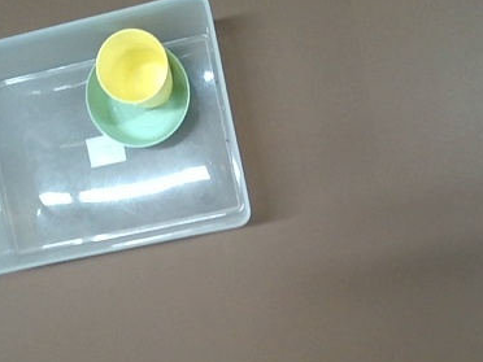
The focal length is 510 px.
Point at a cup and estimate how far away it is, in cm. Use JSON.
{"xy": [134, 74], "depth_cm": 52.3}
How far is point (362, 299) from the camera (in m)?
0.605
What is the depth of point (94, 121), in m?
0.579
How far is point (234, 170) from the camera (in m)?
0.607
